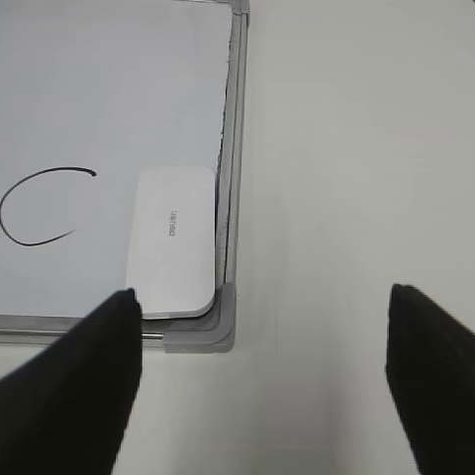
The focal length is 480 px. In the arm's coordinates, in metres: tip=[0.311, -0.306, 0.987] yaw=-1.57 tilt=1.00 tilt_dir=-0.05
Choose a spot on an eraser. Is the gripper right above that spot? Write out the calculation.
Eraser: pixel (172, 241)
Going straight down, the gripper lands at: (229, 452)
Gap right in the picture ≈ -0.046 m
Gap up in the picture ≈ 0.135 m
Picture right, in the arm's axes = (cos(yaw), sin(yaw)) = (cos(-1.57), sin(-1.57)) = (0.001, -1.000)
Picture up, in the arm's axes = (-sin(yaw), cos(yaw)) = (1.000, 0.001)
Move = gap right · picture right + gap up · picture up = -0.046 · (0.001, -1.000) + 0.135 · (1.000, 0.001) = (0.135, 0.046) m
Goal = tip + move = (0.311, -0.306) + (0.135, 0.046) = (0.446, -0.260) m
Distance to move = √(0.135² + 0.046²) = 0.143 m
Lined up (within 0.02 m)? 0.143 ≥ 0.02, so no
